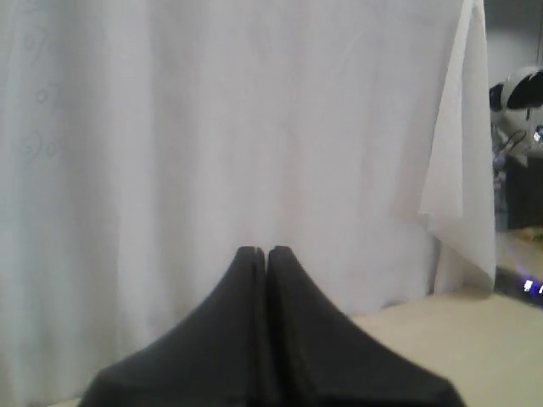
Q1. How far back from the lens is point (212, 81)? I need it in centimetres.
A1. 70.7 cm

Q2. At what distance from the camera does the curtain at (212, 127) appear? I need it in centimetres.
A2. 72.3 cm

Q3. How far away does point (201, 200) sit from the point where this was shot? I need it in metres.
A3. 0.740 m

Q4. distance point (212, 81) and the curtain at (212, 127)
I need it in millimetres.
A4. 77 mm

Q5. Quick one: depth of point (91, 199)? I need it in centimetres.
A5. 63.4 cm

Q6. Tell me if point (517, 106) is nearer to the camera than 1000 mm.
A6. no

